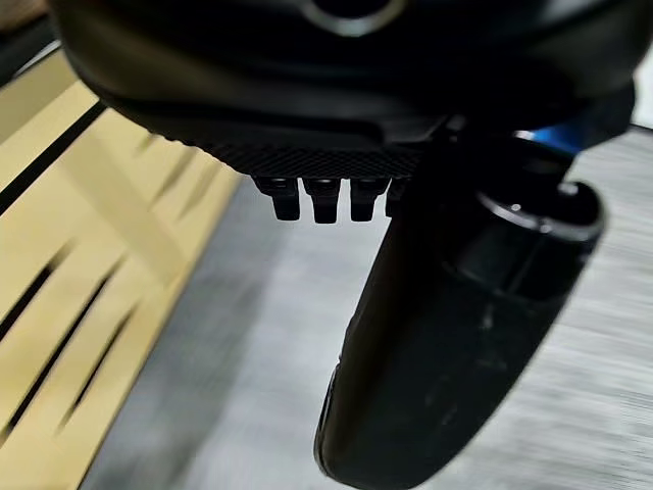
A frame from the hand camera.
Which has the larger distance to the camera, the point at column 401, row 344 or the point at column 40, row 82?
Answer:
The point at column 40, row 82.
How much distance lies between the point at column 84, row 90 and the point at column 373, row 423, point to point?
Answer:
0.49m.
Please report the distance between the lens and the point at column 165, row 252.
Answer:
0.59m.
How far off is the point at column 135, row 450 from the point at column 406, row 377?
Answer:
0.70m.
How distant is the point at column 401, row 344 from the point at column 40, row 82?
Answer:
0.43m.
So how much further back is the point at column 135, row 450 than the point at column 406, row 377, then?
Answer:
0.49m.
